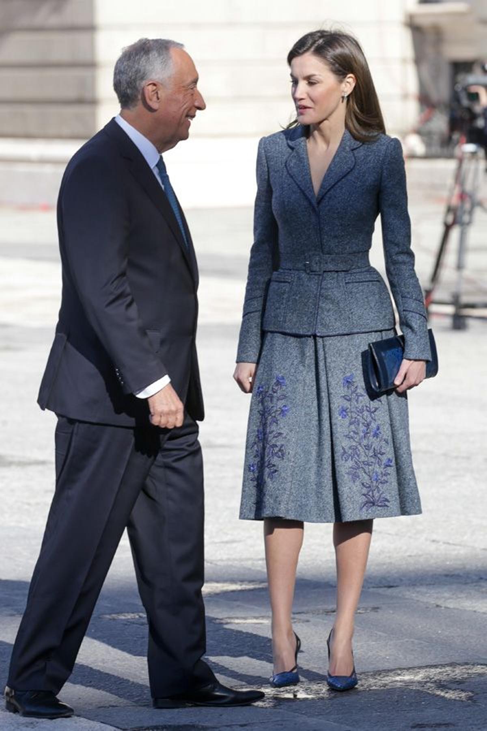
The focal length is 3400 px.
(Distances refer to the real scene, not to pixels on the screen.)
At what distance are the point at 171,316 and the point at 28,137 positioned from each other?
51.9 m

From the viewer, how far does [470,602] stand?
12.0 meters

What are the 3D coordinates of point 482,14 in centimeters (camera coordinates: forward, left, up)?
(6384, -449, 659)

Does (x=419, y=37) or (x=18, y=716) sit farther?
(x=419, y=37)

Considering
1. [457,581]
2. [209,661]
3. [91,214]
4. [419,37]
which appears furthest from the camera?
[419,37]

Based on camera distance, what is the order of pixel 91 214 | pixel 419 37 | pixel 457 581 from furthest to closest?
pixel 419 37, pixel 457 581, pixel 91 214

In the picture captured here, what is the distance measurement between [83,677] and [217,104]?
49802mm

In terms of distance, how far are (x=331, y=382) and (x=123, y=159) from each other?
1.15 m

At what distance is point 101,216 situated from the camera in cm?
867

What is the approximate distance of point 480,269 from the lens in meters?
37.6

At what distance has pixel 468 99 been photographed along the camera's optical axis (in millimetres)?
25250

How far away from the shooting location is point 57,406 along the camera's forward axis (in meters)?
9.01

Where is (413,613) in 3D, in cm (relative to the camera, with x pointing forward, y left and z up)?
(1166, -58, -85)

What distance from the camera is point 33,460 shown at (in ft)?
56.8

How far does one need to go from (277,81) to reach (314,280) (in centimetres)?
5080

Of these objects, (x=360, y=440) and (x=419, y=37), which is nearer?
(x=360, y=440)

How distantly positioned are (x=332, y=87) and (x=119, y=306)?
1332 millimetres

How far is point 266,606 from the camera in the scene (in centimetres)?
1187

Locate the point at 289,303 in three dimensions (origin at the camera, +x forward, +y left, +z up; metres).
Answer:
(9.76, -0.13, 0.18)

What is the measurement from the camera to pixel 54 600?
29.2 ft

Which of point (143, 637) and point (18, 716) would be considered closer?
point (18, 716)

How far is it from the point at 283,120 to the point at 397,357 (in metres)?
53.0

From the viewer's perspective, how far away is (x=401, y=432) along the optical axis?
9.76 meters
